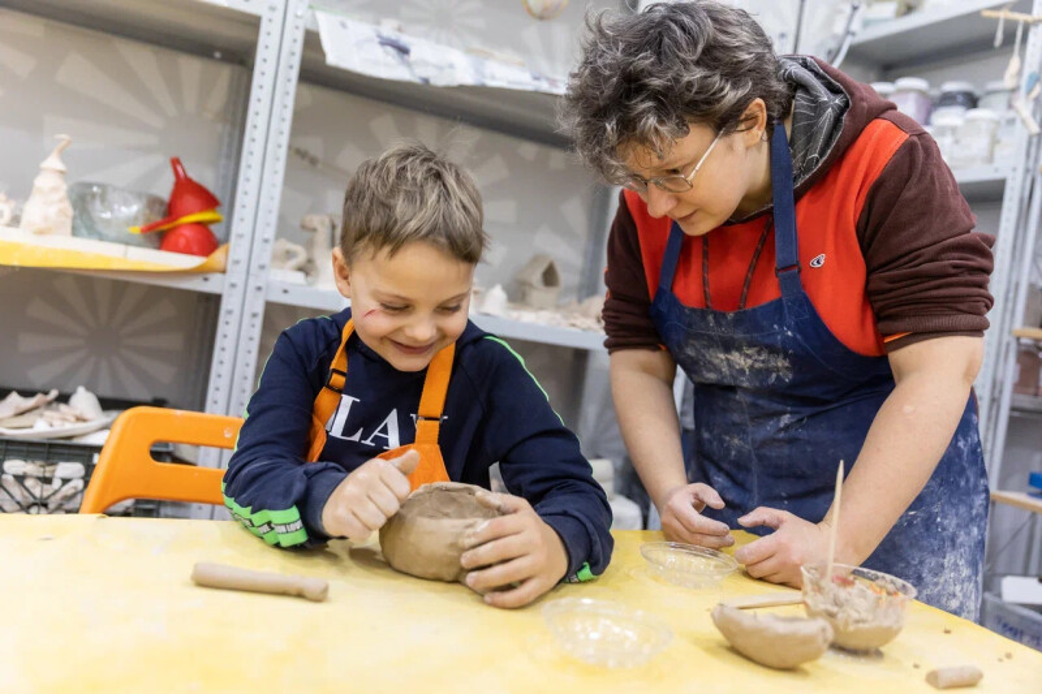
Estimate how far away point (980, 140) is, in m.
2.50
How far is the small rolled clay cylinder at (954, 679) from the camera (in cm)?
71.5
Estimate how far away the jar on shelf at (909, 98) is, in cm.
261.3
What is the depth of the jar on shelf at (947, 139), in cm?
254.5
